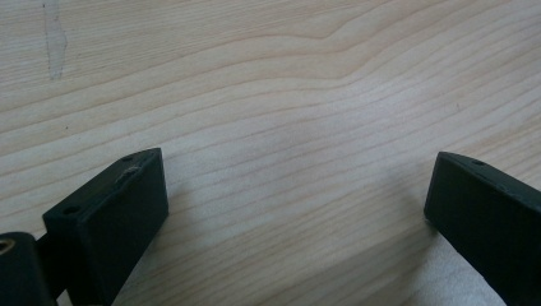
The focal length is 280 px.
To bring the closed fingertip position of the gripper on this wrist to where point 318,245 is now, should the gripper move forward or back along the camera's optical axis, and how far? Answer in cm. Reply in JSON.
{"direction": "back", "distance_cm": 1.8}

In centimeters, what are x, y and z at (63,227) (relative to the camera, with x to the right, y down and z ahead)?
(-4.1, 1.5, 5.5)

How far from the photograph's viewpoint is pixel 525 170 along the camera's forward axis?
108mm

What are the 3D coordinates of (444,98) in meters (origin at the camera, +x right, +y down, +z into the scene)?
(0.077, -0.024, 0.121)

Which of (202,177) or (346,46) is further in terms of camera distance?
(346,46)

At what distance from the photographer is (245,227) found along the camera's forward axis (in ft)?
0.316

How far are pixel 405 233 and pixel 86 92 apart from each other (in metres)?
0.140

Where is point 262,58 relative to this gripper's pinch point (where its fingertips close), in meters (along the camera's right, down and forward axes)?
(-0.014, -0.050, 0.015)

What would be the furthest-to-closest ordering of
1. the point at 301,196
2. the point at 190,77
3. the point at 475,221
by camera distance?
the point at 190,77 > the point at 301,196 > the point at 475,221

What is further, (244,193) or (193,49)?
(193,49)

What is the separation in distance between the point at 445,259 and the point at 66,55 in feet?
0.582

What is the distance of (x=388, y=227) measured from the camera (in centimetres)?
9.8

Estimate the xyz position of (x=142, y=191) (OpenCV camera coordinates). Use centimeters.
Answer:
(-3.4, 1.1, 7.4)

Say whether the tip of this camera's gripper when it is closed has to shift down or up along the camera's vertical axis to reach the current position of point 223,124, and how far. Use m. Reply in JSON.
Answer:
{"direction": "up", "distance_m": 0.018}

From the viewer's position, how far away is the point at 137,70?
12.3 centimetres

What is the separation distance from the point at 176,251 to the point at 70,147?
60 mm

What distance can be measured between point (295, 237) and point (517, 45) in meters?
0.144

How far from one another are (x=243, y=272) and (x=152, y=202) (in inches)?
1.48

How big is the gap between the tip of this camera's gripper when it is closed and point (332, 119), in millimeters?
26

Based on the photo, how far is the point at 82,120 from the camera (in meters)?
0.112

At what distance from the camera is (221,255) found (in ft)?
0.304

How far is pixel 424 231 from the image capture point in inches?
3.87

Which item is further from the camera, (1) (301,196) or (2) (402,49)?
(2) (402,49)

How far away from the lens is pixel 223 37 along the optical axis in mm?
132

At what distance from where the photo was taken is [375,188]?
0.104 metres

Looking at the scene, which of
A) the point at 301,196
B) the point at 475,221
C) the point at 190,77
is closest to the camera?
the point at 475,221

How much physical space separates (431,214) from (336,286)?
0.041 m
